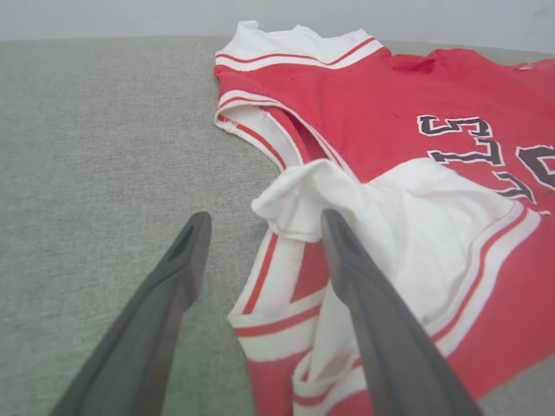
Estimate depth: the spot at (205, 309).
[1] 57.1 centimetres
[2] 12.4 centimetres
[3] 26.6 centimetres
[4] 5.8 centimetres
2
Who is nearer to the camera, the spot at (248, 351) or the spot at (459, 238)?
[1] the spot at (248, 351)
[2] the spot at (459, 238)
1
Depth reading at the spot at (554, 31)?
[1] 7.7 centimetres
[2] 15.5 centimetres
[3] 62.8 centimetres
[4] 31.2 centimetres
3
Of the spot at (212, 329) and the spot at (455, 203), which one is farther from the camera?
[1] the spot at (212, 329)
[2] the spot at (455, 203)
2
